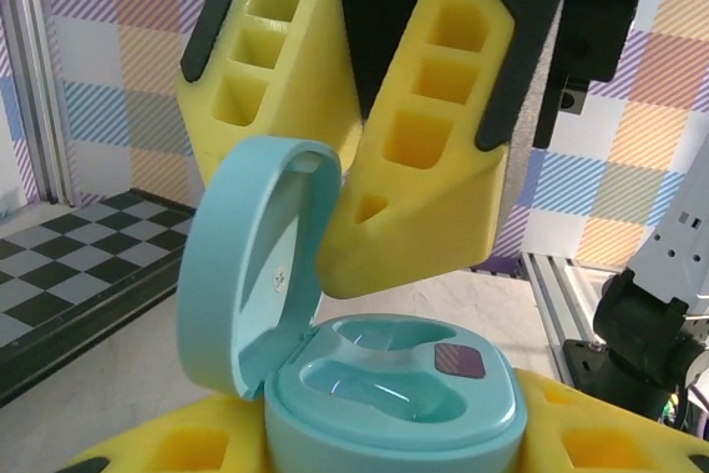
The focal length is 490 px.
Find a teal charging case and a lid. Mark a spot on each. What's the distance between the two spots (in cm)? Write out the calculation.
Teal charging case: at (386, 441), depth ≈ 5.6 cm
Lid: at (251, 197), depth ≈ 5.8 cm
Offset in the image plane ≈ 3.2 cm
Depth offset = 5.8 − 5.6 = 0.2 cm
Total distance = √(offset in the image plane² + depth offset²) = √(3.2² + 0.2²) = 3.2 cm
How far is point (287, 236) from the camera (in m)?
0.083
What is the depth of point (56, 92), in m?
0.703
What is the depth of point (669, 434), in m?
0.065
